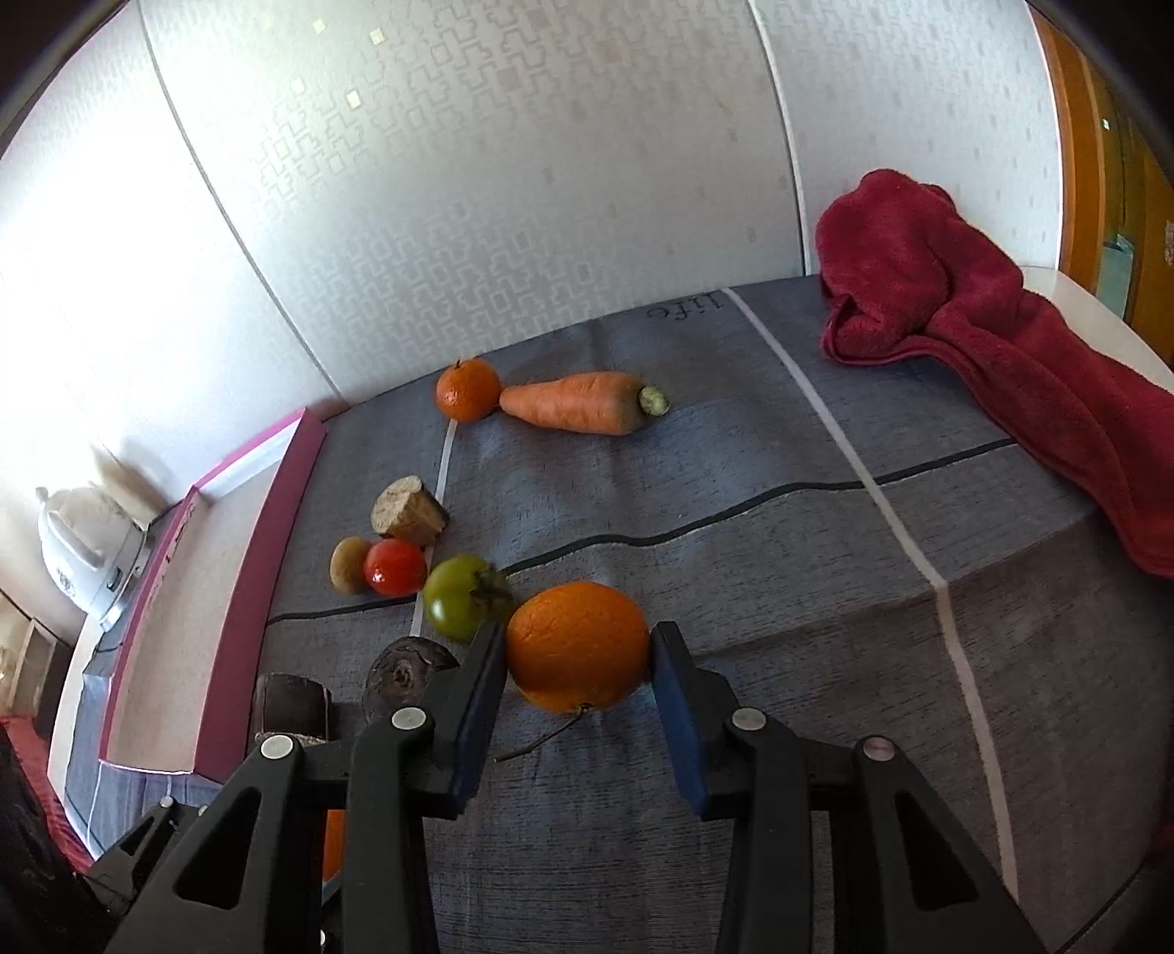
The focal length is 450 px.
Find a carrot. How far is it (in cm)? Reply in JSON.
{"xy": [593, 402], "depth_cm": 20.0}
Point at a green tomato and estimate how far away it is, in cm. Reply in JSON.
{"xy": [467, 591], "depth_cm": 14.6}
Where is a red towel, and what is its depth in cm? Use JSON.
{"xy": [915, 279], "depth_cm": 17.1}
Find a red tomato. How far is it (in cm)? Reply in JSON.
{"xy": [393, 568], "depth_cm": 17.9}
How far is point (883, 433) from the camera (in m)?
0.16
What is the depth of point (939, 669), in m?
0.10
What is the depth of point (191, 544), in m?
0.32
